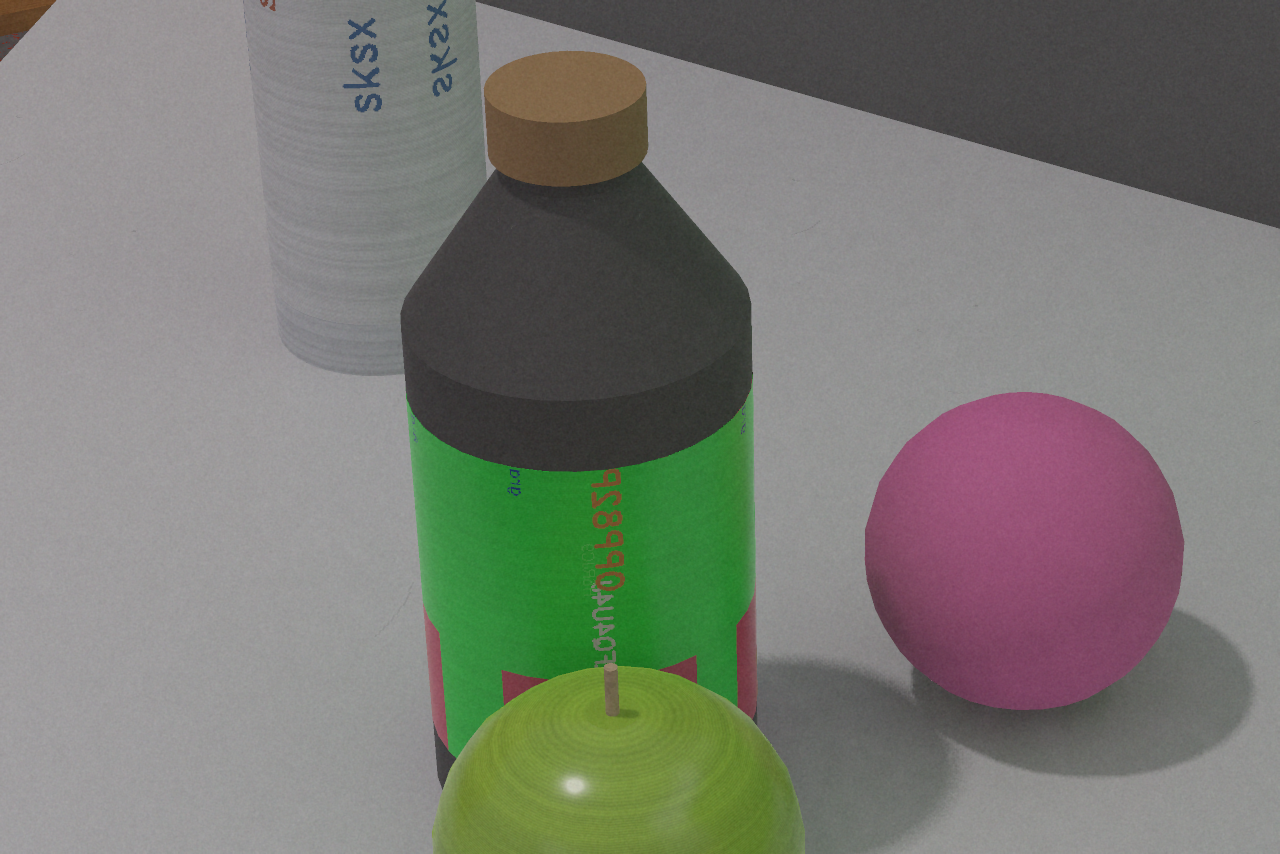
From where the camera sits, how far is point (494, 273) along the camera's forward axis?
0.589 meters

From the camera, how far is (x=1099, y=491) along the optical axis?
2.107ft

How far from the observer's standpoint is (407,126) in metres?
0.769

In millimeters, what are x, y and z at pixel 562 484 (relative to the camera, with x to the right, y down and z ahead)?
(-14, 11, 594)

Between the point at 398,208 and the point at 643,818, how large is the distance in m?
0.257

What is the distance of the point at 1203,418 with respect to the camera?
0.775 meters

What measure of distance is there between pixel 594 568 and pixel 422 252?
0.664 feet

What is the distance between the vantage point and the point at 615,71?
59.2 centimetres

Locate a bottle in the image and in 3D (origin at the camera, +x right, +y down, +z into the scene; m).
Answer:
(578,414), at (-0.011, -0.002, 0.586)

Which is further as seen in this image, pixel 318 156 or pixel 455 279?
pixel 318 156

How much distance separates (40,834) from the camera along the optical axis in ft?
2.145

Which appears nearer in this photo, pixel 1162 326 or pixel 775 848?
pixel 775 848

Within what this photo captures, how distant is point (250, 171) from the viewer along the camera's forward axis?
0.901m

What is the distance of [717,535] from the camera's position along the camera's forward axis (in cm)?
61.5

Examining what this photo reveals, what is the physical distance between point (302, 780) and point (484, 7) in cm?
38.3

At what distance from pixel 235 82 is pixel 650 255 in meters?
0.387

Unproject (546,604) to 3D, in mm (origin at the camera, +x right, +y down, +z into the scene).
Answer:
(-18, 34, 609)

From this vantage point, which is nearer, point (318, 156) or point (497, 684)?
point (497, 684)
